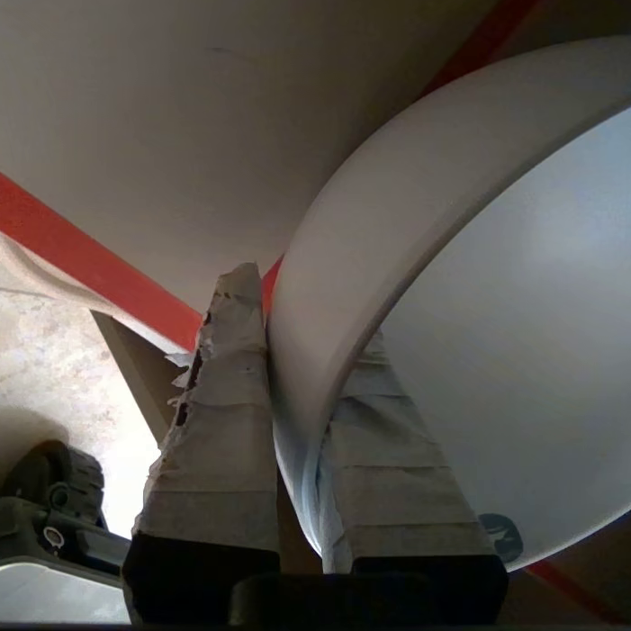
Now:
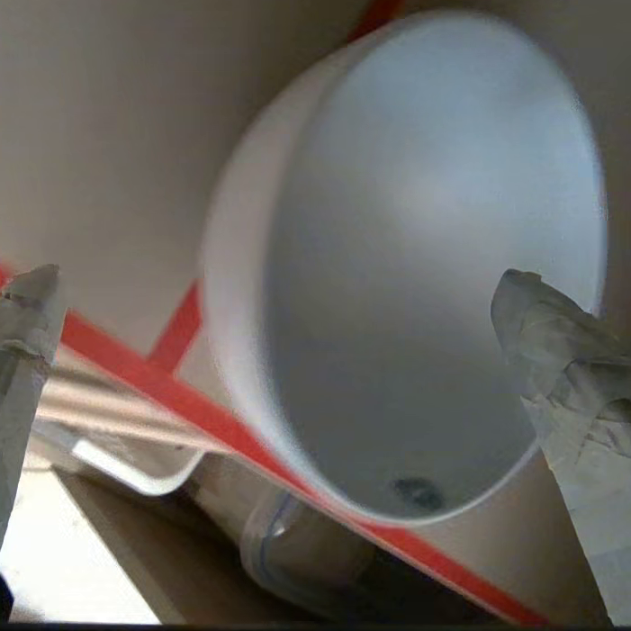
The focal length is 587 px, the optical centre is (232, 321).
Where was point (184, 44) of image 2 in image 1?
out of view
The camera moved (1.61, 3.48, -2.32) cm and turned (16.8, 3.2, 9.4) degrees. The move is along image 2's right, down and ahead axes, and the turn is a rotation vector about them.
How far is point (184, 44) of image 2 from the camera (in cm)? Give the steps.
Match in image 1: out of view, so can't triangulate
Estimated depth: about 15.3 cm
